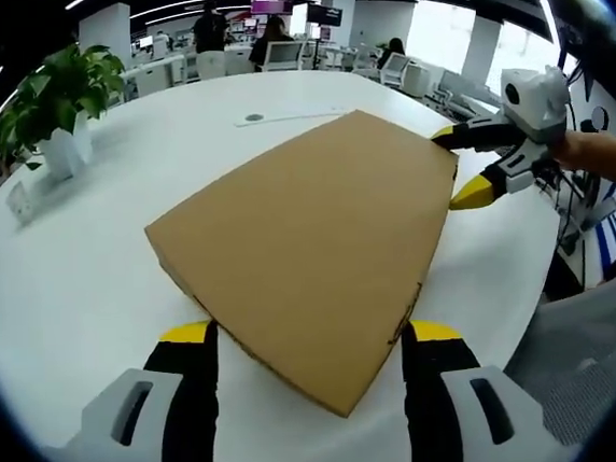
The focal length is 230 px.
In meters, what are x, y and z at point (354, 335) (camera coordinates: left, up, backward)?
(-0.021, -0.047, -0.092)

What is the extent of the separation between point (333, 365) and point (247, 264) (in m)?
0.062

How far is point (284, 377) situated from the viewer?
83 millimetres

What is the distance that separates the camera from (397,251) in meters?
0.122

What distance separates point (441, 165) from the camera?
0.202 meters

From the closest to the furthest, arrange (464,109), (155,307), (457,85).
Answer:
1. (155,307)
2. (464,109)
3. (457,85)

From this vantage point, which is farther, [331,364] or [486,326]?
[486,326]

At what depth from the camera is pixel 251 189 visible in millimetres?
144

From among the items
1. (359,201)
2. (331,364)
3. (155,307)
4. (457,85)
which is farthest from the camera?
(457,85)

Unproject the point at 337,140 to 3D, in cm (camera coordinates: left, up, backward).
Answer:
(-2.8, 8.6, -20.3)

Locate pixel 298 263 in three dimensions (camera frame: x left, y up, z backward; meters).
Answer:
(0.005, -0.016, -0.112)

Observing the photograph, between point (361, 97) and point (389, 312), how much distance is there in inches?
28.61

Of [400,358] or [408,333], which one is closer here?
[408,333]

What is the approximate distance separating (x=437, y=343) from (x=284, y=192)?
4.81 inches

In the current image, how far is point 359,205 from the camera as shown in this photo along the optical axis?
14.4cm

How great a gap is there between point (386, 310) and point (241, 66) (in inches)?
124.42

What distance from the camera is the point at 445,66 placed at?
3255mm

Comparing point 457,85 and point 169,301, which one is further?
point 457,85

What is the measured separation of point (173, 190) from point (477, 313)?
417 millimetres

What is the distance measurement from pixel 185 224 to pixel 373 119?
25.2 cm

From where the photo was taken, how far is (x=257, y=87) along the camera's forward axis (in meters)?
0.626

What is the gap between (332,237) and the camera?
12.4 centimetres

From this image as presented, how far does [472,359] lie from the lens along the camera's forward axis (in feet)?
0.208
